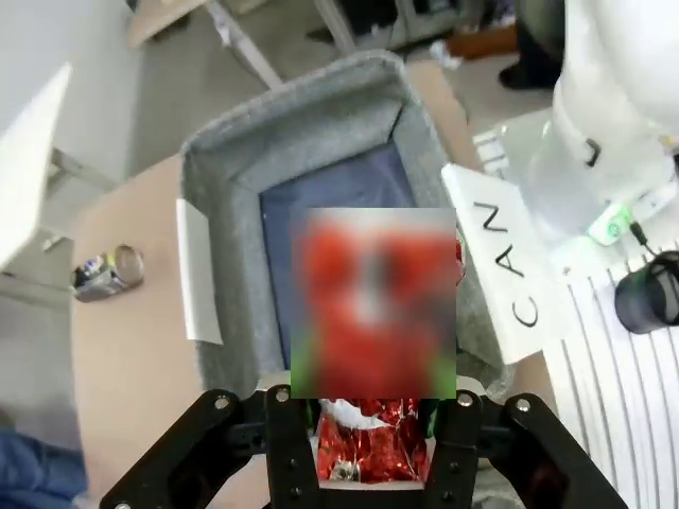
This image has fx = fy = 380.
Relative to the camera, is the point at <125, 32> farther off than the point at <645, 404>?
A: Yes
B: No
A
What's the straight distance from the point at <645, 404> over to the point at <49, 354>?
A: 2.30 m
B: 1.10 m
A
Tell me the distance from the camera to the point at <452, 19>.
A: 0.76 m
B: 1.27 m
B
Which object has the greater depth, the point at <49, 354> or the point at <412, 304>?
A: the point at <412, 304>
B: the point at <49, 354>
B
